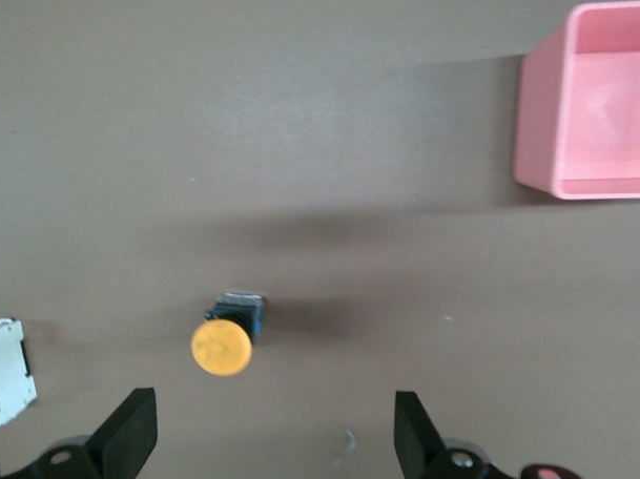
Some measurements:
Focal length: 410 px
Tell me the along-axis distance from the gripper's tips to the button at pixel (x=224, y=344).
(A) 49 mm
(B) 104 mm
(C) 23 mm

B

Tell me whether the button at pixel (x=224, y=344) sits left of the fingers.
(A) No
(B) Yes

B

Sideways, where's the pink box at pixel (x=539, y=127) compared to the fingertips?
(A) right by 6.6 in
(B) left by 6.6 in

A

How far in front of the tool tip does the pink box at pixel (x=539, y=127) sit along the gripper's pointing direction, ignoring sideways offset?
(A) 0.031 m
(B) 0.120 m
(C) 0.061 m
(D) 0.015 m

B

